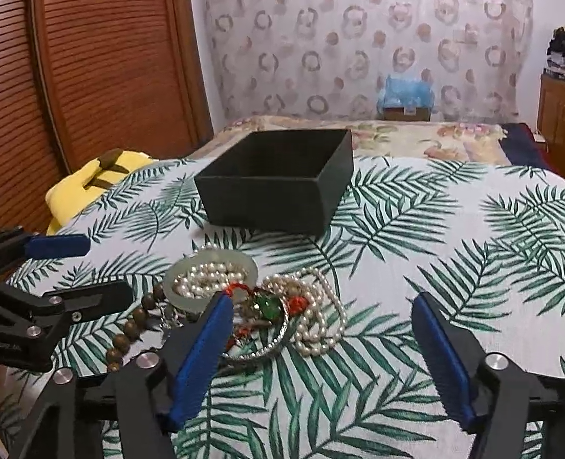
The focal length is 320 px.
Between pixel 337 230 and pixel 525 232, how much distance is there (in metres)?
0.179

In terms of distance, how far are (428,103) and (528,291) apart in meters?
1.906

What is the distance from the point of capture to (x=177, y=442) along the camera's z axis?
0.145 metres

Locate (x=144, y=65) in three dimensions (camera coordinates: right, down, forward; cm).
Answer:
(-58.7, -65.2, 107.6)

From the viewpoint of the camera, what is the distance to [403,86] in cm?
182.2

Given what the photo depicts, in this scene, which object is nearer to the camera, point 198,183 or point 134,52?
point 198,183

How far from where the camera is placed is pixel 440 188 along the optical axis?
1.008ft

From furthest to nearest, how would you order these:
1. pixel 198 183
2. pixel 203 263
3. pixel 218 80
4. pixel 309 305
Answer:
pixel 218 80
pixel 198 183
pixel 203 263
pixel 309 305

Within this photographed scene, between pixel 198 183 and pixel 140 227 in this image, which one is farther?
pixel 140 227

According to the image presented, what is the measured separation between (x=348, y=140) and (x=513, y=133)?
1227 millimetres

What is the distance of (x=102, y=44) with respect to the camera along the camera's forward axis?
849 millimetres

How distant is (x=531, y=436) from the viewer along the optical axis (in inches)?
3.90

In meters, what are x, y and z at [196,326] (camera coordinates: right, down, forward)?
(-0.028, 0.031, 0.096)

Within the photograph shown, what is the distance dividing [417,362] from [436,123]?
4.471ft

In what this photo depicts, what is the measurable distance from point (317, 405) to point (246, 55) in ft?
7.769

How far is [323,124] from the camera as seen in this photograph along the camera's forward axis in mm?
1439

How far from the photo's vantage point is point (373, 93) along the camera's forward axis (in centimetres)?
195.9

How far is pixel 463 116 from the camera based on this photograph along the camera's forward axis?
178.2 centimetres

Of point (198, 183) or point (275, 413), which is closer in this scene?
point (275, 413)

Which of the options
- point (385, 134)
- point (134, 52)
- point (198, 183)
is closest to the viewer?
point (198, 183)

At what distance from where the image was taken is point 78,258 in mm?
325

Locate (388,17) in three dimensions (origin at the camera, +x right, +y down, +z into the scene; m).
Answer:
(0.643, -1.376, 1.621)

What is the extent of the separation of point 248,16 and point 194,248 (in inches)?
86.91
